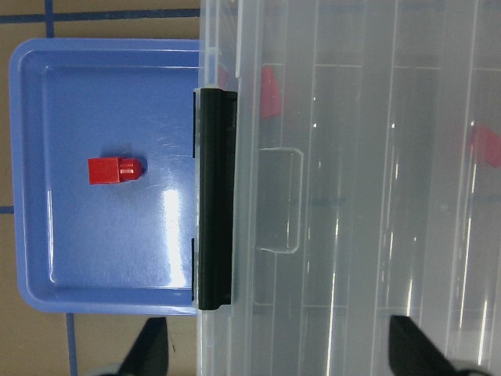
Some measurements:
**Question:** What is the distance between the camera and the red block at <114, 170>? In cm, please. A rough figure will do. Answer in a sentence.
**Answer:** The depth of the red block at <114, 170> is 43 cm.

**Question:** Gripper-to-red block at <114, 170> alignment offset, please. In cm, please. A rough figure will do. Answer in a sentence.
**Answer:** To point right at the red block at <114, 170>, I need to shift 18 cm to the left and 5 cm up.

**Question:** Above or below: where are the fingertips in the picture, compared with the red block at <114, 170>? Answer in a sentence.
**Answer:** In the picture, the fingertips are below the red block at <114, 170>.

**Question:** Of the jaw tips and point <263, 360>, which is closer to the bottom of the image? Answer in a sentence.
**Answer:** Point <263, 360> is nearer the bottom of the image than the jaw tips.

